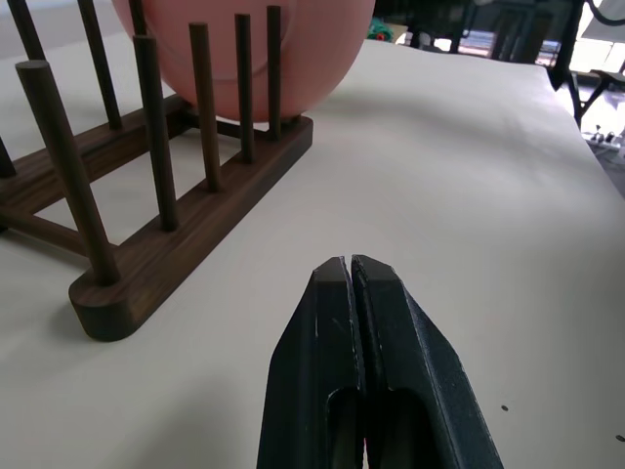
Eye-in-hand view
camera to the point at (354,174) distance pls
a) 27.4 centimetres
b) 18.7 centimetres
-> a
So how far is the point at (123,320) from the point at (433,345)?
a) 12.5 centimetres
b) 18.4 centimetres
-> a
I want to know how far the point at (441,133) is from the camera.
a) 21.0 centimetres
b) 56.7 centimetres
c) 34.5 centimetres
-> c
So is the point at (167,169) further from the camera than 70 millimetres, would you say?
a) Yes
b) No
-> a
